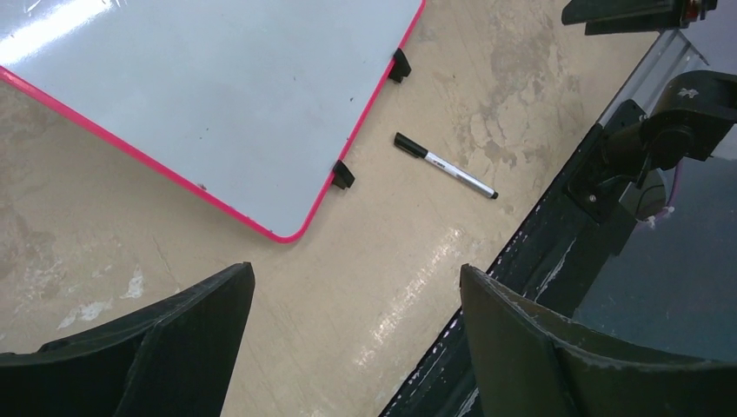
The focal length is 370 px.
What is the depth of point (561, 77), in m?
0.523
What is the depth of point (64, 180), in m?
0.326
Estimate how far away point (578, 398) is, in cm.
6.2
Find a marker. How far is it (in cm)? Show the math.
Position in the image: (405, 143)
Opposite edges: (395, 137), (495, 198)
Span in the image = √((495 − 395)² + (198 − 137)²) = 117 px
Real span ≈ 13.9 cm
Distance from the camera = focal length × real span / span in the image = 370 × 13.9 / 117 = 44.0 cm
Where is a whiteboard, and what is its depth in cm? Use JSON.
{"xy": [223, 86], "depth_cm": 28.4}
